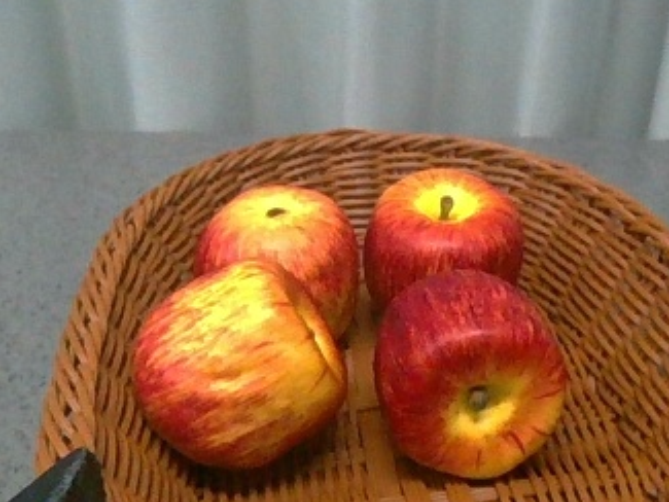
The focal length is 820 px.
From where the picture was taken, the point at (295, 447) is about 27.7 cm away.
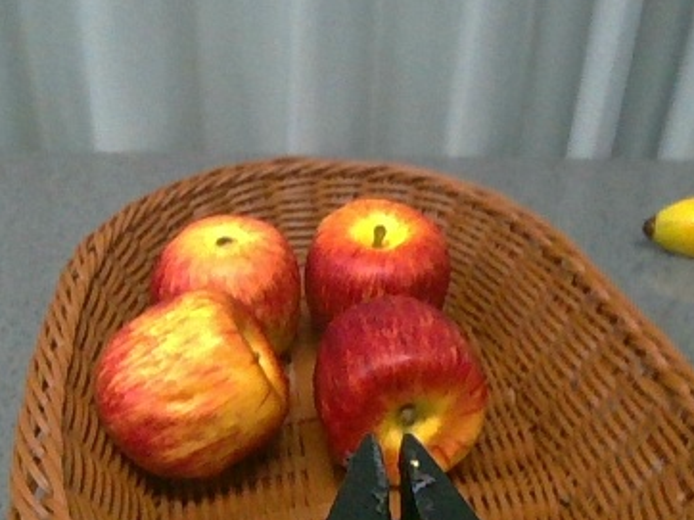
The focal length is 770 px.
From where the picture was taken, the point at (344, 438) is about 28.2 cm away.
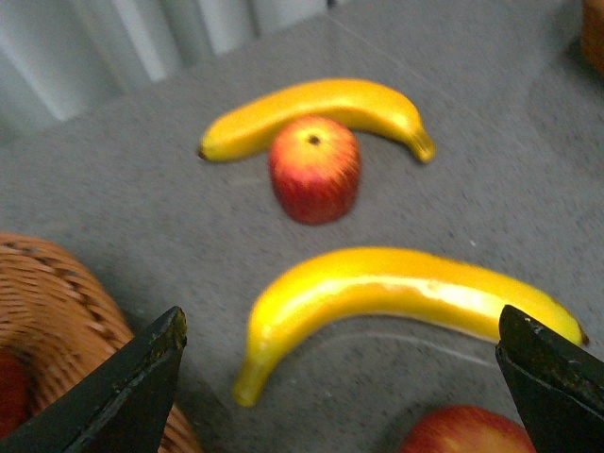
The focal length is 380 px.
From where the picture was taken, the point at (344, 66) is about 39.5 cm away.
